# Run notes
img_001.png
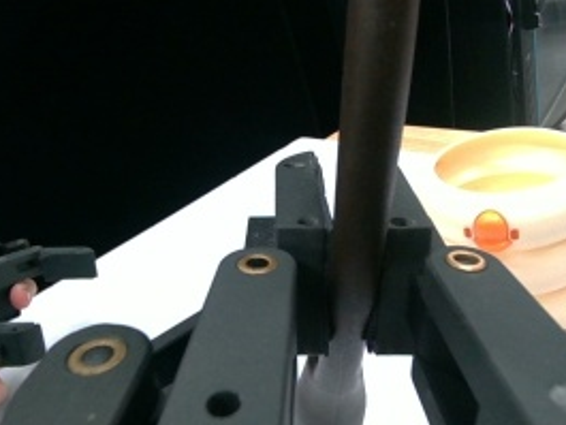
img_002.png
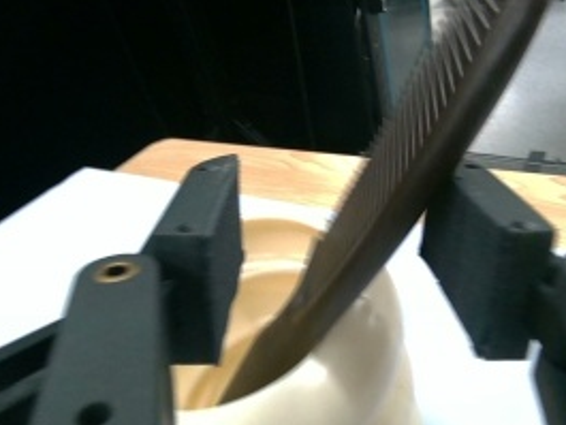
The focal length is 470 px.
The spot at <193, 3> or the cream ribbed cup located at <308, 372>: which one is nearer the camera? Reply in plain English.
In the comparison between the spot at <193, 3> and the cream ribbed cup located at <308, 372>, the closer to the camera is the cream ribbed cup located at <308, 372>.

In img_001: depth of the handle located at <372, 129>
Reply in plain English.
The handle located at <372, 129> appears at a camera distance of 0.068 meters.

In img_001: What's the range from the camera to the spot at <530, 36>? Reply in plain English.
The spot at <530, 36> lies at roughly 1.394 meters from the camera.

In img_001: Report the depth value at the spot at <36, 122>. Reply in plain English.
Relative to the camera, the spot at <36, 122> sits at a depth of 1.078 meters.

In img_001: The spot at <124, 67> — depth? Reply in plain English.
The camera sees the spot at <124, 67> at a depth of 1.141 meters.

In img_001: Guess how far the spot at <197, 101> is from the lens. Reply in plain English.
The distance between the lens and the spot at <197, 101> is 1.267 meters.

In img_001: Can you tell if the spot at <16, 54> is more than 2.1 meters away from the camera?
No

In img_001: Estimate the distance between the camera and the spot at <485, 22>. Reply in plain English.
The spot at <485, 22> is at a depth of 1.361 meters.

